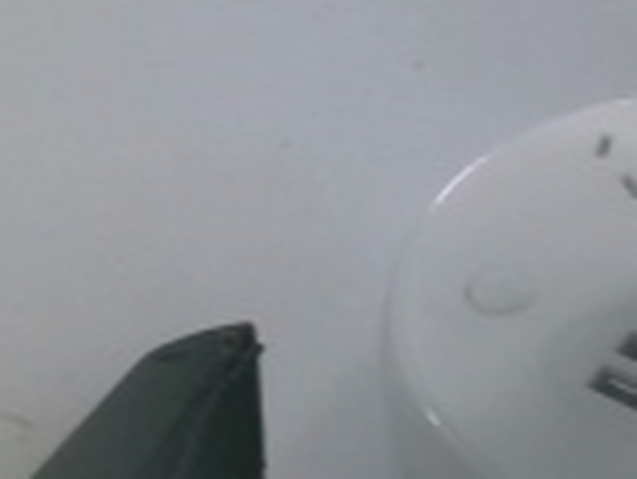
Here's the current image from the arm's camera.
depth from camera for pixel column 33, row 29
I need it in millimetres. 342
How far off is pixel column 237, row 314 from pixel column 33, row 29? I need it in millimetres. 166
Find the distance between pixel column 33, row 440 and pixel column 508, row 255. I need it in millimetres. 100
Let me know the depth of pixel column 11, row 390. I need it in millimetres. 212
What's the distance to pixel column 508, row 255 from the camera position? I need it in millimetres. 171
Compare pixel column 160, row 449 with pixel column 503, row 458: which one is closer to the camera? pixel column 160, row 449
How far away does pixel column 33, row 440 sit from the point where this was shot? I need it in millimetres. 200
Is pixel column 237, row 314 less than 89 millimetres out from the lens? No
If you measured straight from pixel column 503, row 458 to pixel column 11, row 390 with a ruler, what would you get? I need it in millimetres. 115
